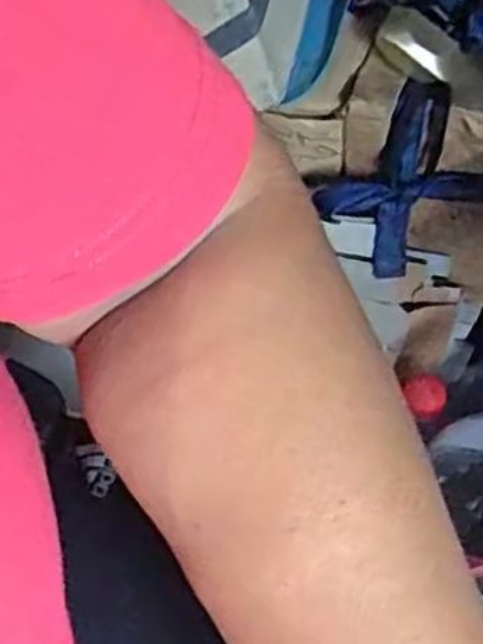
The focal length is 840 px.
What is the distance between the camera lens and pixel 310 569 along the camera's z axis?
197 mm

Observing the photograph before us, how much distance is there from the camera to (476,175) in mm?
487

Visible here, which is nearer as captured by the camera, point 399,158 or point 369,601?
point 369,601

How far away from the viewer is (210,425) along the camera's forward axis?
0.683ft

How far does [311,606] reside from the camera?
7.68 inches

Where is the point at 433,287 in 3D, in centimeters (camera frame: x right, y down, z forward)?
(13.2, -2.4, 58.0)

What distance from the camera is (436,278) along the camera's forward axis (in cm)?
58.2

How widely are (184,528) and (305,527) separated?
1.50 inches

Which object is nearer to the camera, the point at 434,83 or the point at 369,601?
the point at 369,601

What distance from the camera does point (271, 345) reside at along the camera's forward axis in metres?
0.208

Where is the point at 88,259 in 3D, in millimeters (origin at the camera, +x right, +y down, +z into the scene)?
(-37, -15, 205)

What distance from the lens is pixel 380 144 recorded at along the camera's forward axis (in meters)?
0.492

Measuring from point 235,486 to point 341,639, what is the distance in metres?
0.042

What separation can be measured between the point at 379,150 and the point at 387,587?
1.130 ft

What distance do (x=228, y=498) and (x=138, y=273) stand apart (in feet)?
0.197

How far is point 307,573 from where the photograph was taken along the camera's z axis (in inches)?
7.74

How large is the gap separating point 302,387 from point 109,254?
57 mm

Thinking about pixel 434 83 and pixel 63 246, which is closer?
pixel 63 246

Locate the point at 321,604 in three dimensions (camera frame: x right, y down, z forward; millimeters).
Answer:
(18, 65, 194)

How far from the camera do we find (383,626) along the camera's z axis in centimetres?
19.2
